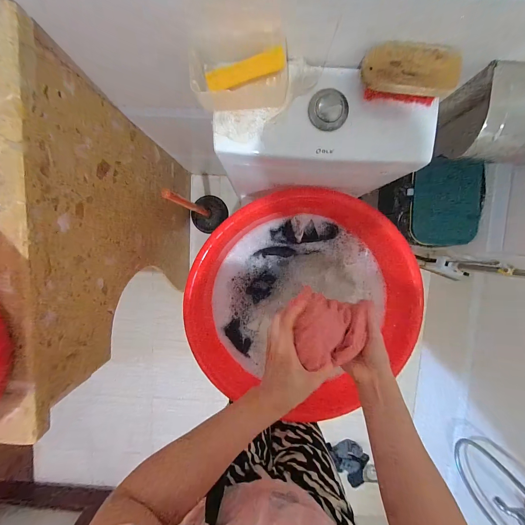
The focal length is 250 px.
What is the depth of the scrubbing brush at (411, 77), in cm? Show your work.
Edges: (360, 68), (460, 77)
Actual size across the view: about 13.9 cm
Size in pixels = sqrt((460 - 360)^2 + (77 - 68)^2) = 100 px
Distance = focal length * actual size / size in pixels = 250 * 13.9 / 100 = 34.8 cm
